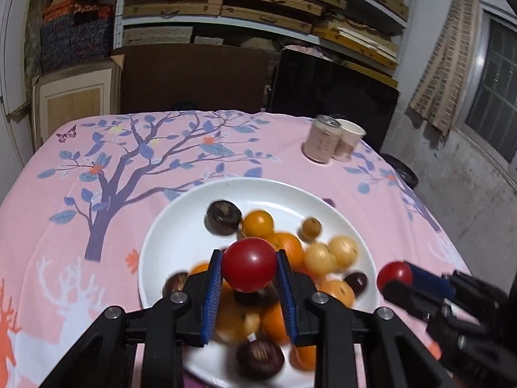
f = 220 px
Query: Before I pick it up, is the red tomato near 250,261 wider than 1 centimeter? Answer in JSON.
Result: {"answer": true}
Query: need distance the white plate near 179,242 to the paper cup near 351,134
Measure in cm. Answer in JSON.
Result: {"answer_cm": 40.1}
Query: Measure the straight-line distance from the can near 323,137 to the red tomato near 250,261. Measure in cm. Answer in JSON.
Result: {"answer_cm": 37.3}
Query: camera to the white plate near 179,242 distance pls
Measure in cm. Answer in JSON.
Result: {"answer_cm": 22.9}
